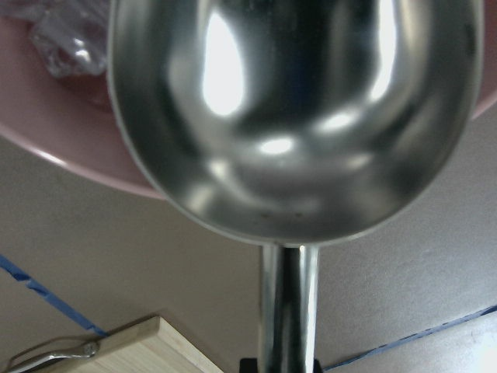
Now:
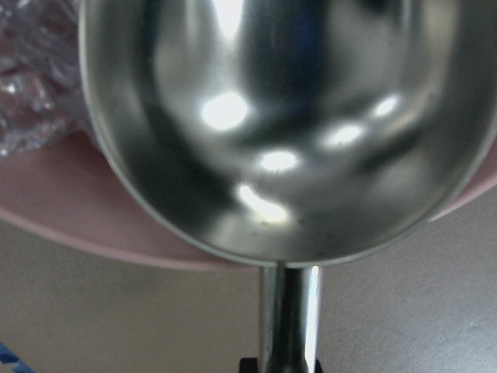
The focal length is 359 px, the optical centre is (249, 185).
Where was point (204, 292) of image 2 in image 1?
[188, 222]
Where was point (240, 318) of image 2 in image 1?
[221, 243]
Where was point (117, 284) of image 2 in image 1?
[110, 214]
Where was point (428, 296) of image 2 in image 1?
[388, 226]
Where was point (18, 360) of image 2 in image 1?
[29, 278]
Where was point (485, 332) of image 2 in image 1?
[440, 257]
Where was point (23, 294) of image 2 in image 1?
[28, 223]
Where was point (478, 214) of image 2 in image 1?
hidden
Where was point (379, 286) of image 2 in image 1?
hidden
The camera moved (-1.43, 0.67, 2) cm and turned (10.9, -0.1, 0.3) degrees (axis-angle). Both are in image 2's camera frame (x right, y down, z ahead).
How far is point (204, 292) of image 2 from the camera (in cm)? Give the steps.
Same point in image 1: (188, 222)
Lens distortion: small
With the camera's turn undone = (188, 222) rotated by (-10.9, 0.1, -0.3) degrees = (187, 294)
Parallax in x = 187 − 204 = -17 px
Pixels from centre = 187 − 249 = -62 px
Depth = (focal length × move right − pixels from centre × move ahead) ÷ parallax = (359 × (-1.43) − (-62) × 2) ÷ (-17) = (-513.37 − (-124)) ÷ (-17) = -389.37 ÷ (-17) = 22.9 cm
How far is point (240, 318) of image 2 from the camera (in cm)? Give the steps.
Same point in image 1: (221, 243)
Lens distortion: small
With the camera's turn undone = (221, 243) rotated by (-10.9, 0.1, -0.3) degrees = (221, 316)
Parallax in x = 221 − 240 = -19 px
Pixels from centre = 221 − 249 = -28 px
Depth = (focal length × move right − pixels from centre × move ahead) ÷ parallax = (359 × (-1.43) − (-28) × 2) ÷ (-19) = (-513.37 − (-56)) ÷ (-19) = -457.37 ÷ (-19) = 24.1 cm
